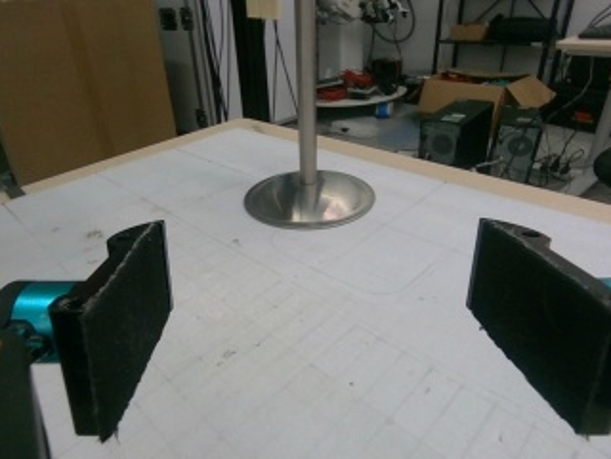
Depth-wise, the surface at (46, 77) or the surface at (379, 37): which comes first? the surface at (46, 77)
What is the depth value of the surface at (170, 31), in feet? 7.6 feet
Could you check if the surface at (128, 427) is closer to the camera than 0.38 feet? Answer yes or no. no
